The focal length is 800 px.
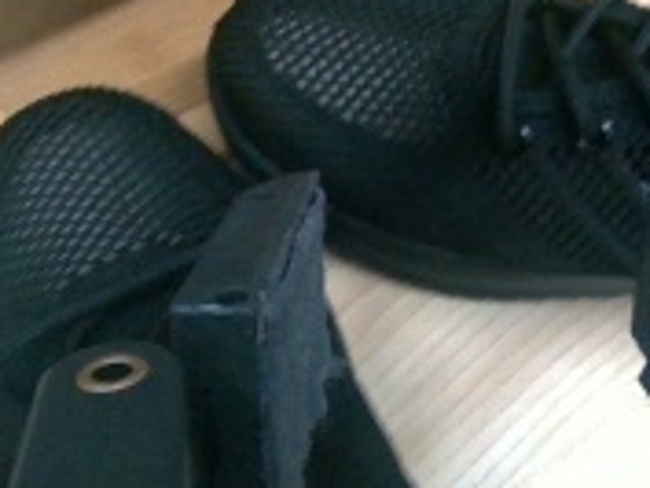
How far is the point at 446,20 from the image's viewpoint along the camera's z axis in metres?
0.219

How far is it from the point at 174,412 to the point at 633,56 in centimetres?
15.2

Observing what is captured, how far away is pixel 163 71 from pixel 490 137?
0.446ft

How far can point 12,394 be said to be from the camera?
18.8cm

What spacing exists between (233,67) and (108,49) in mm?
80

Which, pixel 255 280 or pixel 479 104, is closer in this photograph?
pixel 255 280

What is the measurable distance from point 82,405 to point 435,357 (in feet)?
0.614

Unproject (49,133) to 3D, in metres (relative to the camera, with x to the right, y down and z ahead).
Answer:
(-0.071, -0.029, 0.214)

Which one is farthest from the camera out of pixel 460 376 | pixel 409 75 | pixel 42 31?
pixel 42 31

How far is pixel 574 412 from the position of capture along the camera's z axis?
240 mm

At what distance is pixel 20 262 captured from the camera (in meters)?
0.199

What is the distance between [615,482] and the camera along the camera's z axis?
23.1 cm

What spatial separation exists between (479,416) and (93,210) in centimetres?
12.6

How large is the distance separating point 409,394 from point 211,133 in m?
0.108

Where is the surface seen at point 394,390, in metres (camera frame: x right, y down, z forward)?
(0.022, 0.045, 0.245)

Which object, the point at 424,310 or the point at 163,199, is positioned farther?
the point at 424,310

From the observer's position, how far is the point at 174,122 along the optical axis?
0.232 metres

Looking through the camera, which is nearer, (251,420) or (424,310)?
(251,420)

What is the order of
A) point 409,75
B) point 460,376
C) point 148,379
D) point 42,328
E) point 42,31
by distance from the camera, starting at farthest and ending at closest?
point 42,31 > point 460,376 > point 409,75 > point 42,328 > point 148,379

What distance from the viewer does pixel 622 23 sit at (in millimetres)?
194

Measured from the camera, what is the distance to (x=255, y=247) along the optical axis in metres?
0.089

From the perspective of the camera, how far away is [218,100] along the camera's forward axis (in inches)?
9.60

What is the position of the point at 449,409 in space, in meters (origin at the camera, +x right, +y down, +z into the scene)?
(0.038, 0.050, 0.242)
